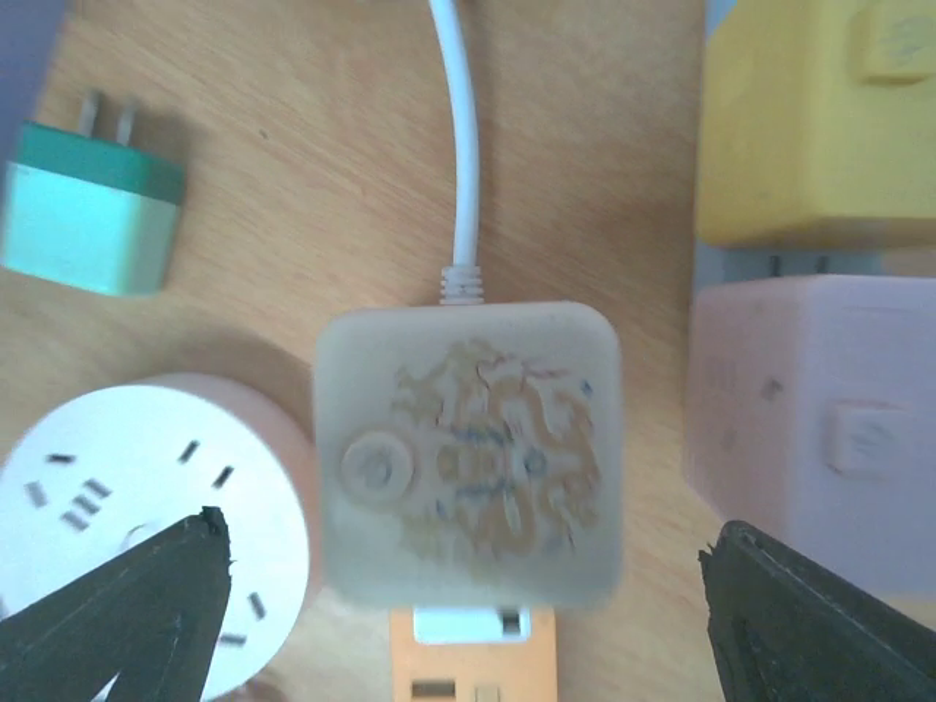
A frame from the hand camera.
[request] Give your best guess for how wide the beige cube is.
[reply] 2.2 inches
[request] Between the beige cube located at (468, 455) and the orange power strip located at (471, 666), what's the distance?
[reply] 3.9 inches
